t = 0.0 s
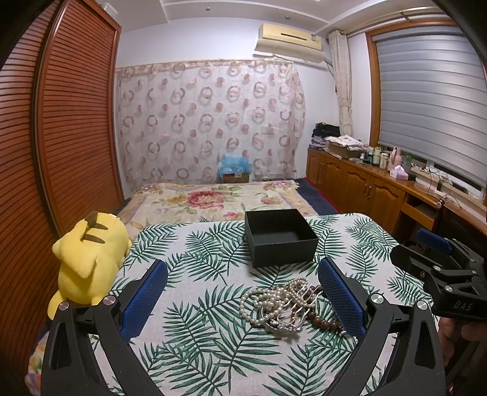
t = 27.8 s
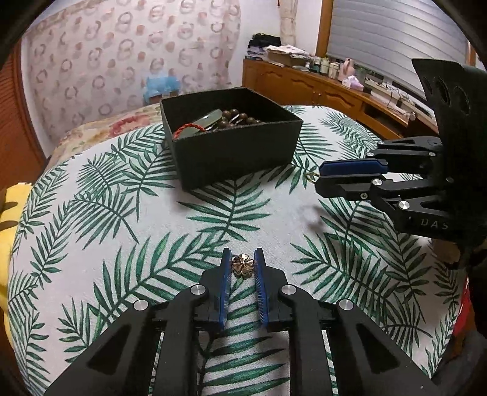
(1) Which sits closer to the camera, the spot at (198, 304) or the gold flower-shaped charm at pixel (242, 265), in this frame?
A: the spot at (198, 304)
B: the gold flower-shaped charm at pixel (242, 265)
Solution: A
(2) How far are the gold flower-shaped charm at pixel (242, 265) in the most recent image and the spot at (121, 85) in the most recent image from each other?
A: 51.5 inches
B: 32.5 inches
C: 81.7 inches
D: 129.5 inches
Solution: C
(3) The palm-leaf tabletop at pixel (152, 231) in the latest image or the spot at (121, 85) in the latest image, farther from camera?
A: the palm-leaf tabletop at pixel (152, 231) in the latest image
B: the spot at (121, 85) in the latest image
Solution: B
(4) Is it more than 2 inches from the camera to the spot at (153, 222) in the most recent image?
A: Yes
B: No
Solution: A
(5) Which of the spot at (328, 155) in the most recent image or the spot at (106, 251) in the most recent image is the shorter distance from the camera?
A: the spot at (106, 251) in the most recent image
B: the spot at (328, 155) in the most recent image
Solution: A
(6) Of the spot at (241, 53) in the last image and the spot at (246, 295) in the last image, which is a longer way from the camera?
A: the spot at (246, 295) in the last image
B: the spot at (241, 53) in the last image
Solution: B
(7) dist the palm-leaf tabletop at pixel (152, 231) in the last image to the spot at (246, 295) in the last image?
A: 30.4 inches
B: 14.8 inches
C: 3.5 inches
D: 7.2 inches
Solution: C
